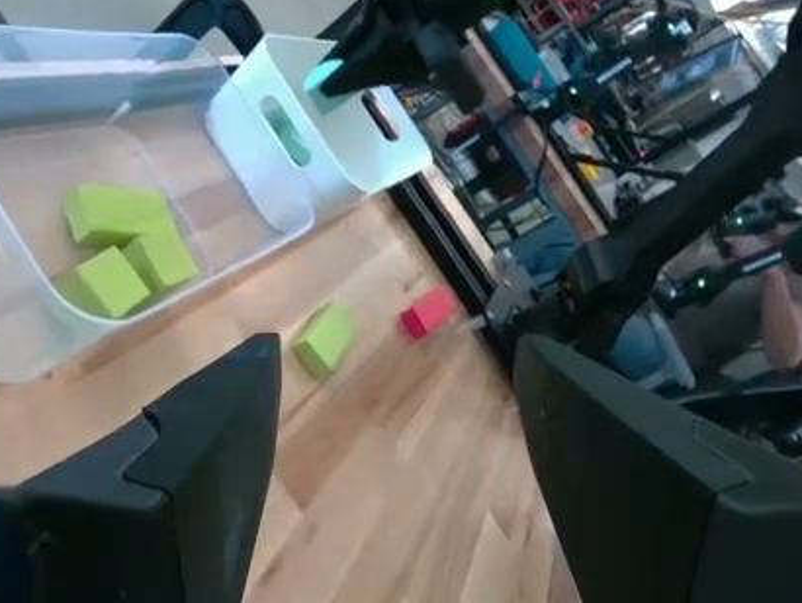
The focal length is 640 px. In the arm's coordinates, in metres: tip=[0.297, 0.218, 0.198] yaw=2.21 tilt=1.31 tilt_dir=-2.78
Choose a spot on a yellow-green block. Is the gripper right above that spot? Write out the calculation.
Yellow-green block: pixel (323, 341)
Spot straight below the gripper: left of the picture
Gap right in the picture ≈ 0.161 m
Gap up in the picture ≈ 0.223 m
Picture right, in the arm's axes = (cos(yaw), sin(yaw)) = (cos(2.21), sin(2.21)) = (-0.597, 0.803)
Picture up, in the arm's axes = (-sin(yaw), cos(yaw)) = (-0.803, -0.597)
Move = gap right · picture right + gap up · picture up = 0.161 · (-0.597, 0.803) + 0.223 · (-0.803, -0.597) = (-0.275, -0.004) m
Goal = tip + move = (0.297, 0.218) + (-0.275, -0.004) = (0.022, 0.214) m
Length of the move = √((-0.275)² + (-0.004)²) = 0.275 m
Lined up (within 0.02 m)? 0.275 ≥ 0.02, so no
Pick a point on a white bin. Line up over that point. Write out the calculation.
White bin: pixel (28, 112)
Spot straight below the gripper: left of the picture
Gap right in the picture ≈ -0.070 m (as if seen from straight overhead; perspective puts the point's pixel right of the landing spot)
Gap up in the picture ≈ 0.240 m
Picture right, in the arm's axes = (cos(yaw), sin(yaw)) = (cos(2.21), sin(2.21)) = (-0.597, 0.803)
Picture up, in the arm's axes = (-sin(yaw), cos(yaw)) = (-0.803, -0.597)
Move = gap right · picture right + gap up · picture up = -0.070 · (-0.597, 0.803) + 0.240 · (-0.803, -0.597) = (-0.151, -0.199) m
Goal = tip + move = (0.297, 0.218) + (-0.151, -0.199) = (0.146, 0.019) m
Length of the move = √((-0.151)² + (-0.199)²) = 0.250 m
Lined up already (within 0.02 m)? 0.250 ≥ 0.02, so no
